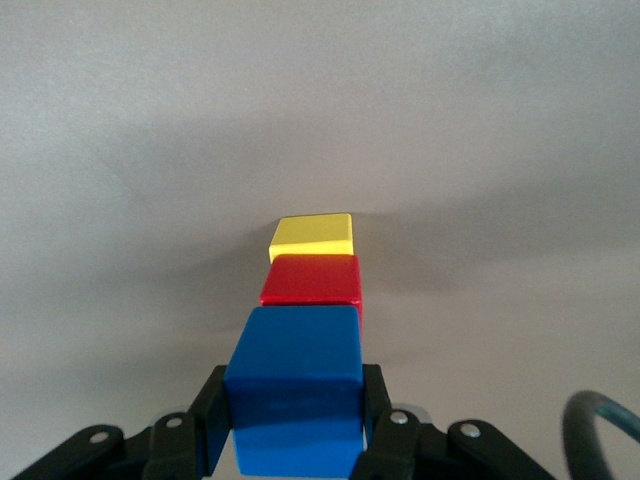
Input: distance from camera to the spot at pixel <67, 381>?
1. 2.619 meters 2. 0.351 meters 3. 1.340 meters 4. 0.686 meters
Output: 2
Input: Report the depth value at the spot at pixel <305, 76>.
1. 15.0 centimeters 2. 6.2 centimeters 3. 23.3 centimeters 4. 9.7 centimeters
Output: 3
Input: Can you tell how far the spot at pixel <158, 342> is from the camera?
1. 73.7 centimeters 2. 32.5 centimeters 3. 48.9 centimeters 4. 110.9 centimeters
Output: 2
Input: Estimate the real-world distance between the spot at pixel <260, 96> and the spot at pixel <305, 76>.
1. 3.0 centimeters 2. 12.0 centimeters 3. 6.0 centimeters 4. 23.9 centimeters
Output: 1
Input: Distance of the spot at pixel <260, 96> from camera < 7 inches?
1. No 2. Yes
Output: 1
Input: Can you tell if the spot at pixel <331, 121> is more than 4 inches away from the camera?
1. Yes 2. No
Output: 1
